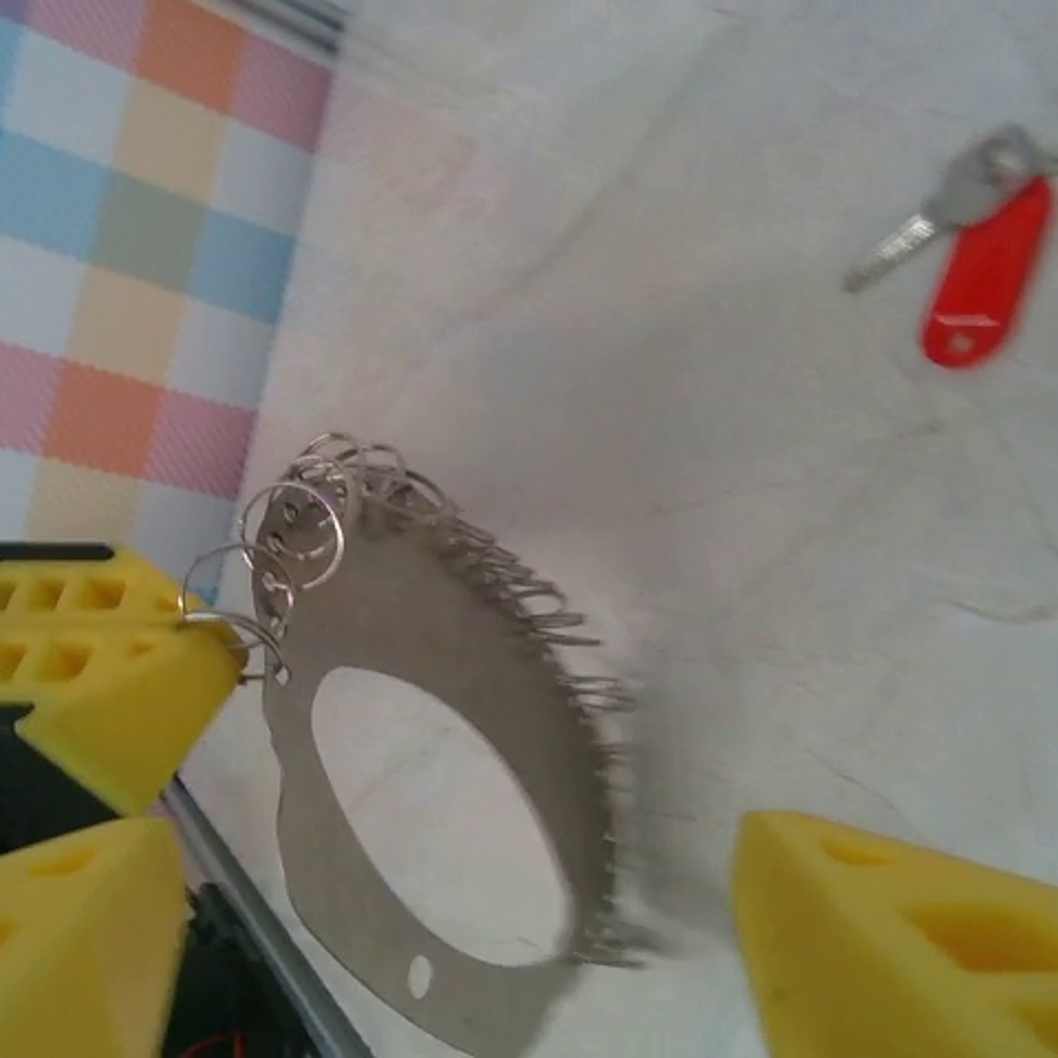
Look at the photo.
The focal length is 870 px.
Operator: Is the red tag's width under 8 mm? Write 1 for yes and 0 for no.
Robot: 0
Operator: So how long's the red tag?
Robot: about 43 mm
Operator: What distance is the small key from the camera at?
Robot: about 217 mm
